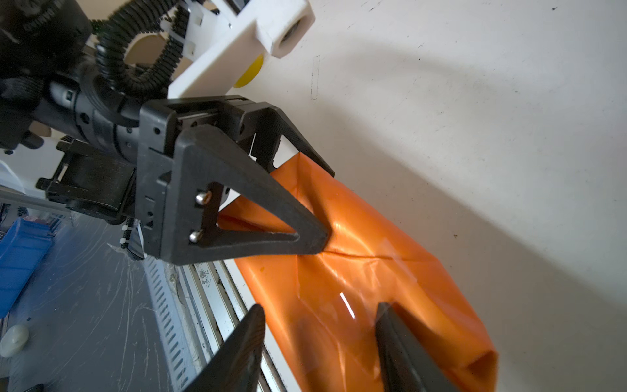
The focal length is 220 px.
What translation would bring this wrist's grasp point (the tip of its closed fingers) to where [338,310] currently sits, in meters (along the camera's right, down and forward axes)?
(0.009, 0.000, 0.004)

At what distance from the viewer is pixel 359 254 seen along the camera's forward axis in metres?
0.103

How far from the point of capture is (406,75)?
11.27 inches

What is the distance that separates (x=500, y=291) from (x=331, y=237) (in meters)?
0.162

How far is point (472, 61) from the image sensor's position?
25.5 cm

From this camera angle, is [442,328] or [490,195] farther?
[490,195]

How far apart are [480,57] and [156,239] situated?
34.5 cm

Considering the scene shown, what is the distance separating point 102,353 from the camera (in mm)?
342

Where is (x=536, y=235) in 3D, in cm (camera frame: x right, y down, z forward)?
(17.6, 3.4, 17.9)

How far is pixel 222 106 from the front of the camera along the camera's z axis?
140 millimetres

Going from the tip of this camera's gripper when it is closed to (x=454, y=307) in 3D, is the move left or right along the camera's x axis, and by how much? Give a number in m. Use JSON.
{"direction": "right", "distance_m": 0.051}

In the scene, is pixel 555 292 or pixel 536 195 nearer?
pixel 555 292

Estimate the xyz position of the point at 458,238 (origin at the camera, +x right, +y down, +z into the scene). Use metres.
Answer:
(0.125, 0.041, 0.200)

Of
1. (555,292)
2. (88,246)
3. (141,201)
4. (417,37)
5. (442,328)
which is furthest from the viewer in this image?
(88,246)

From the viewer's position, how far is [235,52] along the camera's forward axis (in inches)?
4.75

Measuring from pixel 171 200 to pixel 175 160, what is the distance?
0.061 ft

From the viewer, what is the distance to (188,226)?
0.344 ft

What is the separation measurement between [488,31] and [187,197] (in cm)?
35.4

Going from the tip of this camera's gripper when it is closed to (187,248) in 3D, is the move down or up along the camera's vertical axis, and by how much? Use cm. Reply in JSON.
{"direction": "up", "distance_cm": 2.4}

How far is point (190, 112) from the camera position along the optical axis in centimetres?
11.9

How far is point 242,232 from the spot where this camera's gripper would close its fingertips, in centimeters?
5.7

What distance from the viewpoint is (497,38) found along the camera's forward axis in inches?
9.92

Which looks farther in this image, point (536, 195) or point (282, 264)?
point (536, 195)

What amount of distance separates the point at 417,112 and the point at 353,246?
0.707ft

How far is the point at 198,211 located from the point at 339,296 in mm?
76

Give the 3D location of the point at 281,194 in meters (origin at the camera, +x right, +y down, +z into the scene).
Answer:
(-0.019, 0.002, 0.107)

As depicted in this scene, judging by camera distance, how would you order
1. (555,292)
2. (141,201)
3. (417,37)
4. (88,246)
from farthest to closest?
(88,246) > (417,37) > (555,292) > (141,201)
